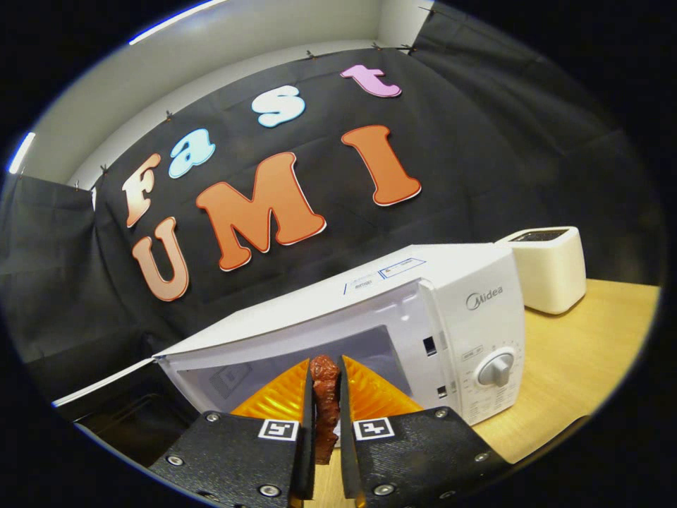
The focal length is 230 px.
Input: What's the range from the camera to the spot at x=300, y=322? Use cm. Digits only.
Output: 16.8
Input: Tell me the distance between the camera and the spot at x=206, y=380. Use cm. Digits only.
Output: 22.7
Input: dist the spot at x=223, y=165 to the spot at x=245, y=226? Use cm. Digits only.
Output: 25.1
